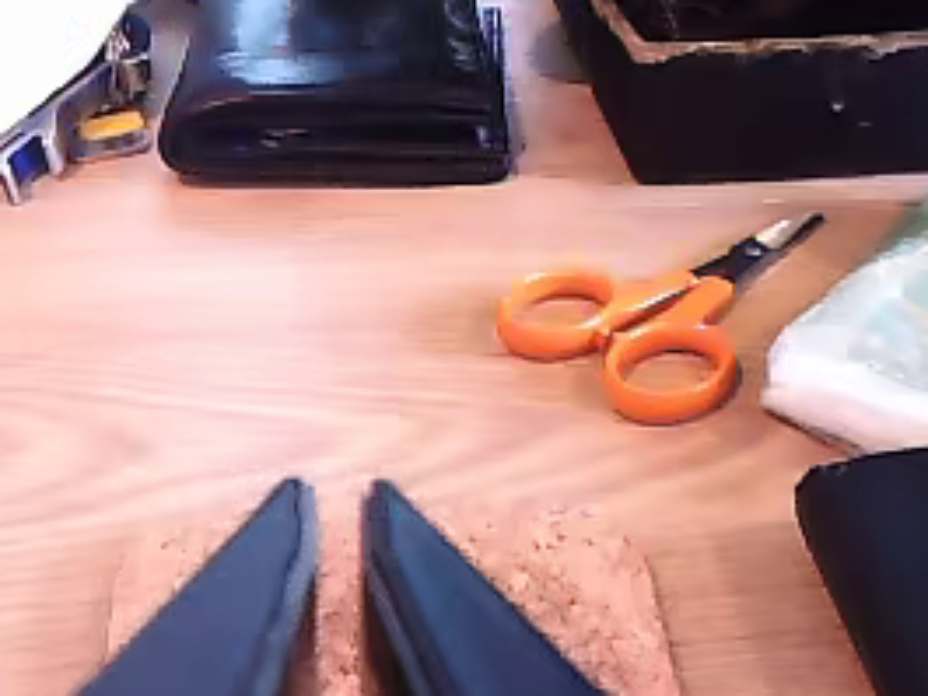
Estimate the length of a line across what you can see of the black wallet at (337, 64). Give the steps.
True size ≈ 8.7 cm
Endpoints: (188, 61), (504, 69)
Apparent size = √((504 - 188)² + (69 - 61)²) = 316 px
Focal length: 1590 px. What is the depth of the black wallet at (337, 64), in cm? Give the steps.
Distance = focal length · true size / apparent size = 1590 · 8.7 / 316 = 43.8 cm
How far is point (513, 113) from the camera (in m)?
0.454
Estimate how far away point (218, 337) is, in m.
0.369
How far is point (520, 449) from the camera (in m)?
0.330
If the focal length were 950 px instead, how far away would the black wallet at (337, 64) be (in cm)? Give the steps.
Distance = focal length · true size / apparent size = 950 · 8.7 / 316 = 26.2 cm
